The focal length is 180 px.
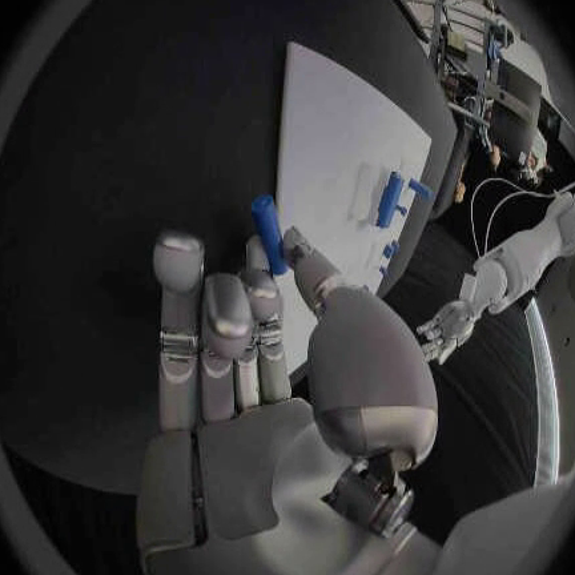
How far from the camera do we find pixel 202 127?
0.249 ft

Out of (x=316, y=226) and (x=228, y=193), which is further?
(x=316, y=226)

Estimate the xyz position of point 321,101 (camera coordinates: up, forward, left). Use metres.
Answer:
(0.108, 0.103, -0.024)

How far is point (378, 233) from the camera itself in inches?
10.88

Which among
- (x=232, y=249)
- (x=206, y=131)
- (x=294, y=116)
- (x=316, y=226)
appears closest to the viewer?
(x=206, y=131)

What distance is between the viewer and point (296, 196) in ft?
0.454

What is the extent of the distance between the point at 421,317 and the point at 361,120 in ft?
4.782

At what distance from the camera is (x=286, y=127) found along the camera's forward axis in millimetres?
101

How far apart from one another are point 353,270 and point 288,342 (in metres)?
0.140

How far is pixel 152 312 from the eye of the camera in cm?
10.8

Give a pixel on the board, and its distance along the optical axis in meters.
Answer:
(336, 125), 0.122 meters

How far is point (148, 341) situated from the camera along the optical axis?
116 millimetres

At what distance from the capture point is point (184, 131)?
0.233ft

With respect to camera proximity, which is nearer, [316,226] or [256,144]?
[256,144]

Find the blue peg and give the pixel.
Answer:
[268,233]

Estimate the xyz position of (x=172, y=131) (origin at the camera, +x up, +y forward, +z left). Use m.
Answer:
(0.064, 0.067, 0.058)

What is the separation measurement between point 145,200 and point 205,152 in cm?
3.9

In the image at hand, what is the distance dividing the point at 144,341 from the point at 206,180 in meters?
0.109

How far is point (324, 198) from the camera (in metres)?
0.160
